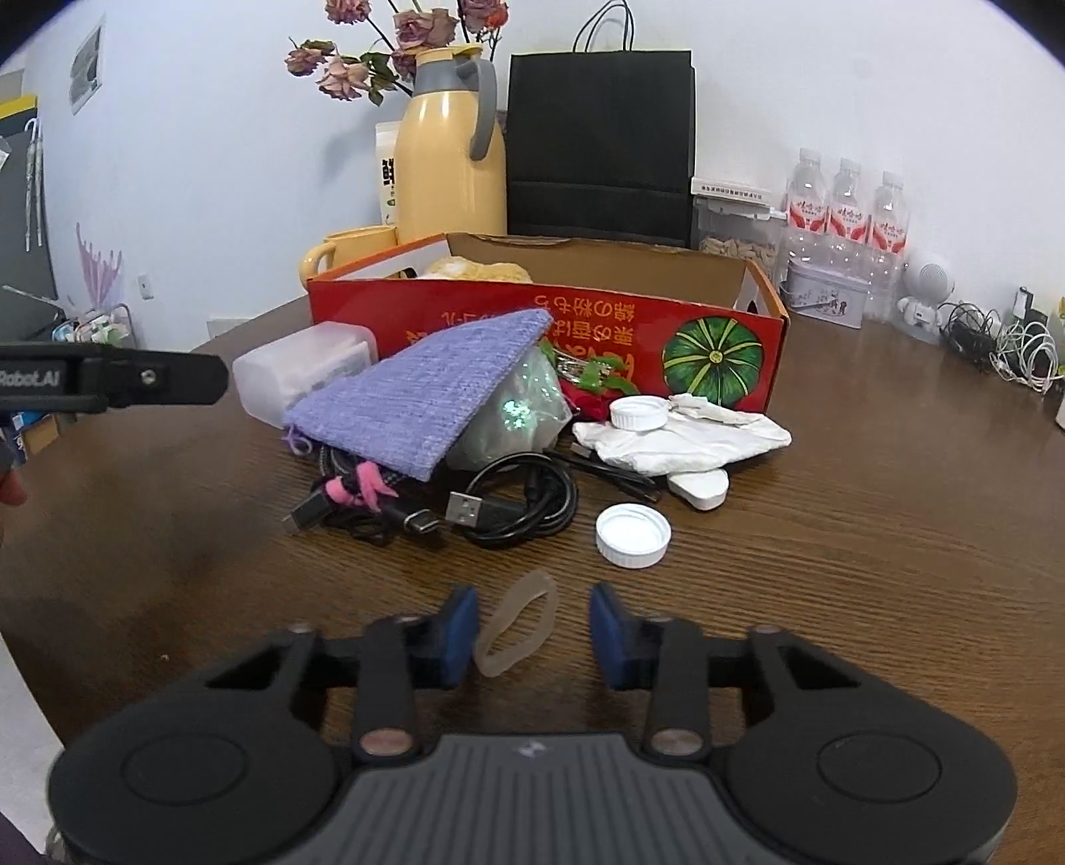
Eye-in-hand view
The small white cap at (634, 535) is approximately 3 centimetres in width.
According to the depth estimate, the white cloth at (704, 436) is 24 centimetres from the camera.
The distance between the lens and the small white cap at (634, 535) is 19 centimetres.
